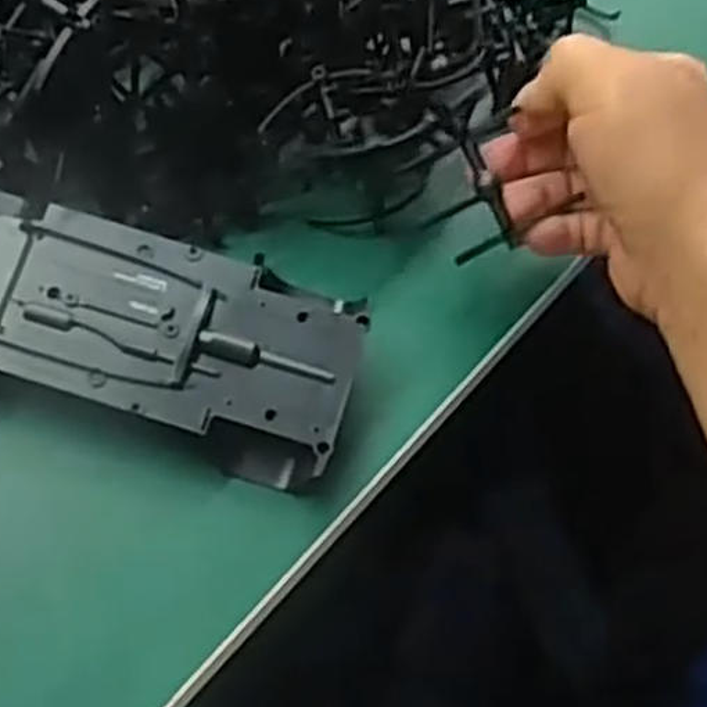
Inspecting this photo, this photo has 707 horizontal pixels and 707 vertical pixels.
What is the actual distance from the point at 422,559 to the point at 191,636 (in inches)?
22.07

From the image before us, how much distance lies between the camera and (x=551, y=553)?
918mm

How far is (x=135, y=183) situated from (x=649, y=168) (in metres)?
0.203

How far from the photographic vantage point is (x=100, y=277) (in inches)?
14.70

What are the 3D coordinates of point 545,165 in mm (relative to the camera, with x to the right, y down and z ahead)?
(74, -73, 416)

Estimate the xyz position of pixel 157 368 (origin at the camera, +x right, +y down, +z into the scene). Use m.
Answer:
(-0.071, 0.005, 0.364)

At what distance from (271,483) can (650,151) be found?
0.560ft

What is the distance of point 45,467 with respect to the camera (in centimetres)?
36.4

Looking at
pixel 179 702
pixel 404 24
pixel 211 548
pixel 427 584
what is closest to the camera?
pixel 179 702

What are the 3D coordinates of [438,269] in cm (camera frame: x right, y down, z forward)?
(3.5, -3.5, 43.8)

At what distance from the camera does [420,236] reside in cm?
44.2

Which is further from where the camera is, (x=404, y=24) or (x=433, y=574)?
(x=433, y=574)

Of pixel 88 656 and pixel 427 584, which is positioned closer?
pixel 88 656

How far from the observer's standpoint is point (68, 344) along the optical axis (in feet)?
1.191

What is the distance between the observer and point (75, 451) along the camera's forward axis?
369 millimetres

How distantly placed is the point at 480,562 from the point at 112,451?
0.591 m

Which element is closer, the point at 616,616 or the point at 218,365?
the point at 218,365

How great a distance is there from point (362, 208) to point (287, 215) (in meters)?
0.032

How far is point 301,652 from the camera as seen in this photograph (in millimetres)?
821

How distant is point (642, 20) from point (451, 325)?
0.250 metres

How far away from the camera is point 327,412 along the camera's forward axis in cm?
36.5

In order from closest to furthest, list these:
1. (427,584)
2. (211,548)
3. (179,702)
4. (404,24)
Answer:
(179,702), (211,548), (404,24), (427,584)

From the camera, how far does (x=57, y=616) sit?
1.116 feet
